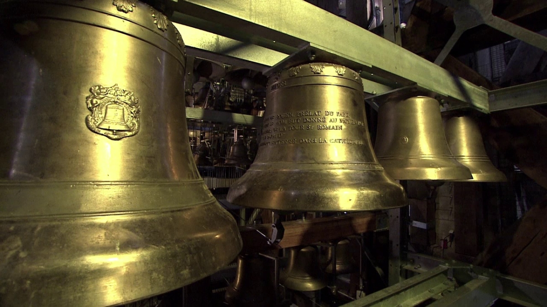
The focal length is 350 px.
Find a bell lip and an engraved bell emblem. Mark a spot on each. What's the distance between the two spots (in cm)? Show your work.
Bell lip: pixel (324, 191), depth ≈ 139.4 cm
Engraved bell emblem: pixel (114, 118), depth ≈ 100.7 cm
Gap in the image plane ≈ 71.3 cm
Depth gap = 139.4 - 100.7 = 38.7 cm
Total distance = √(gap in the image plane² + depth gap²) = √(71.3² + 38.7²) = 81.1 cm
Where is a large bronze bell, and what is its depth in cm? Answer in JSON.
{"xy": [315, 148], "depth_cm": 156.7}
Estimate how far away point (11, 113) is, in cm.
94.2
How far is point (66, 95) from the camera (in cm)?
97.5
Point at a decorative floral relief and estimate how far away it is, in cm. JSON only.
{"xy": [112, 112], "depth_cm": 100.9}
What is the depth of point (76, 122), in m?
0.97
